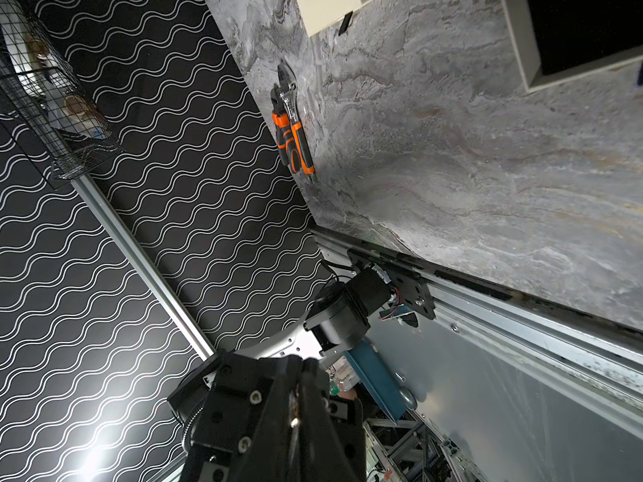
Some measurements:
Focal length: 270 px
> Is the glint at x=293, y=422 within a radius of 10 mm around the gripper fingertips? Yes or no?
no
